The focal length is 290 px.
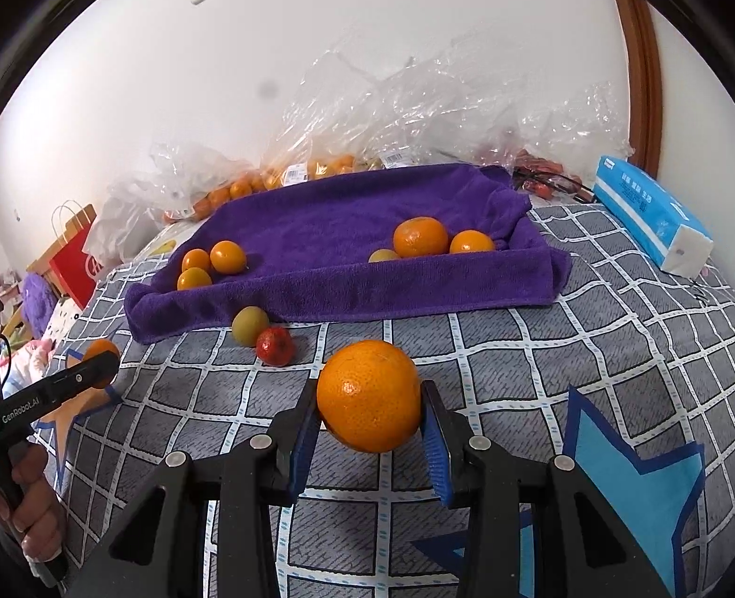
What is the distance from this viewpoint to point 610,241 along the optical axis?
200mm

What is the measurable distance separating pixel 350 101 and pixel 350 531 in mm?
490

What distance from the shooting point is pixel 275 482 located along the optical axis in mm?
63

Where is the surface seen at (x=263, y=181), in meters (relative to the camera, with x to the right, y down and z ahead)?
(-0.182, -0.206, 0.457)

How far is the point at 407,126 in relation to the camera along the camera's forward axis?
1.096 feet

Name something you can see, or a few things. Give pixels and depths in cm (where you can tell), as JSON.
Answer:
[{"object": "blue tissue pack", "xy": [647, 214]}, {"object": "red fruit", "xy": [275, 346], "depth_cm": 16.6}, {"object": "yellow-green fruit", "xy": [250, 325], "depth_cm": 17.8}, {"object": "tray", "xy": [345, 271], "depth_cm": 17.4}]

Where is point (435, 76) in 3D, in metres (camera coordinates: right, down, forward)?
(0.091, -0.305, 0.301)

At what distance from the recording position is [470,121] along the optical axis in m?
0.293

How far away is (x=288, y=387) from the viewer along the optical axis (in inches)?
6.20

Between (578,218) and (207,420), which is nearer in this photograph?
(207,420)

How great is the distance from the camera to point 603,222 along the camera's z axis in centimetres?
22.1

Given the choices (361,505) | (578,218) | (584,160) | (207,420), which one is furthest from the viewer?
(584,160)

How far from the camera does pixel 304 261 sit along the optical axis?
251 millimetres

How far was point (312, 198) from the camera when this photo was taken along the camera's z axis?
1.118ft

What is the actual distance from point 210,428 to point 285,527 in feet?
0.249

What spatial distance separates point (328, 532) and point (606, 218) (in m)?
0.352

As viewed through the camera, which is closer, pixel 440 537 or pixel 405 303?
pixel 440 537

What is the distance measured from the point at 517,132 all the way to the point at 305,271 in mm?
320
